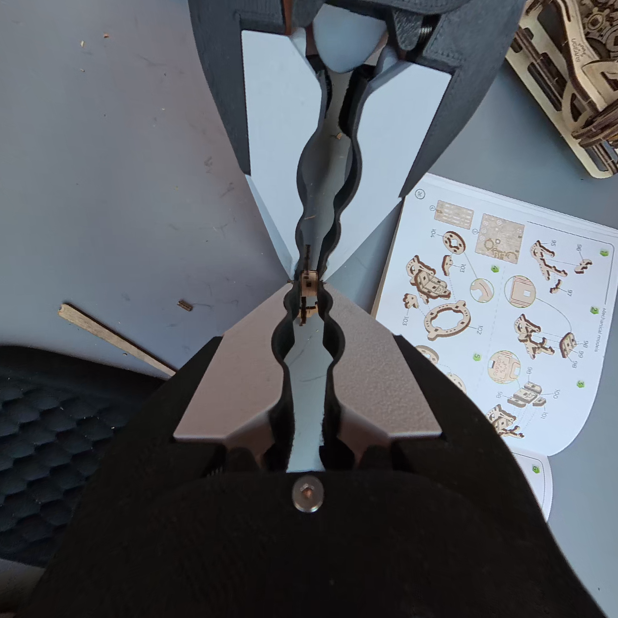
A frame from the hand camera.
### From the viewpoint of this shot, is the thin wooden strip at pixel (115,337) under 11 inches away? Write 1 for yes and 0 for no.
1

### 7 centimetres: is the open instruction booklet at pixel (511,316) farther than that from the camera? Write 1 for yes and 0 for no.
1

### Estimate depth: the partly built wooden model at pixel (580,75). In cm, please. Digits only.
12.8

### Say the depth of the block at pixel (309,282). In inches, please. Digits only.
5.9

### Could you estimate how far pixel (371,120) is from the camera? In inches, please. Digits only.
3.6

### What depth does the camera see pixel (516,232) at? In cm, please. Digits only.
16.6

